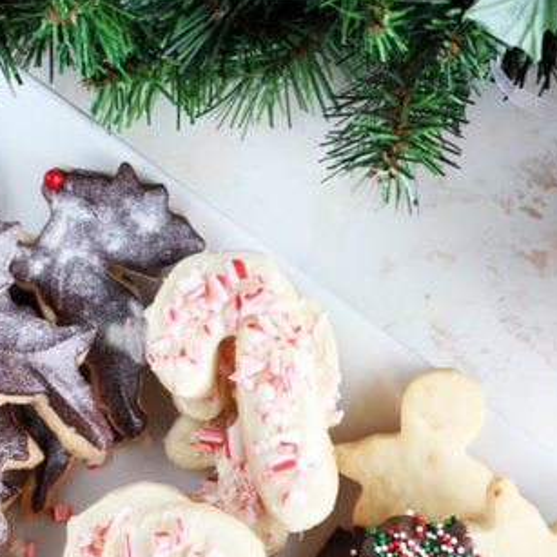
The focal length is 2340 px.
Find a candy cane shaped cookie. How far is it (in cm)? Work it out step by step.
Pixel: (251, 387)
Endpoints: (204, 253), (298, 528)
Apparent span = √((298 − 204)² + (528 − 253)²) = 291 px
True span ≈ 7.3 cm
Distance from the camera = focal length × true span ÷ apparent span = 2340 × 7.3 ÷ 291 = 58.7 cm
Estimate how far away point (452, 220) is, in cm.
64.5
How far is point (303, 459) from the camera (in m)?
0.585
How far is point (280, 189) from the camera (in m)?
0.645
